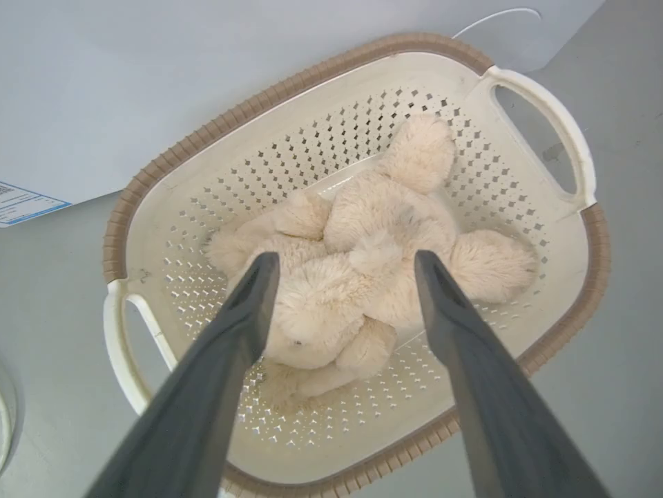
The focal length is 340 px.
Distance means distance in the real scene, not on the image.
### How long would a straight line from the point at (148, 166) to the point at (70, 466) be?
342 millimetres

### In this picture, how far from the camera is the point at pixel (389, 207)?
262 millimetres

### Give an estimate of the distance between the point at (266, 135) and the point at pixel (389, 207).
109 millimetres

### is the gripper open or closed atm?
It's open, with a clear gap between the two fingers.

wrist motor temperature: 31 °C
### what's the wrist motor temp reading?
31 °C

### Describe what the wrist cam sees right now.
The camera looks down into a cream plastic basket with a brown rim, white handles and perforated sides. Fluffy beige plush is lying inside it. The basket sits on a grey floor next to a pale, flat surface, and two dark gripper fingers reach in from the bottom of the view.

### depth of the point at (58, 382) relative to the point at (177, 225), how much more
98 millimetres

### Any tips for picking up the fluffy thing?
Close gently on a thick, bunched part of the plush and lift slowly, keeping the fingers clear of the basket walls.

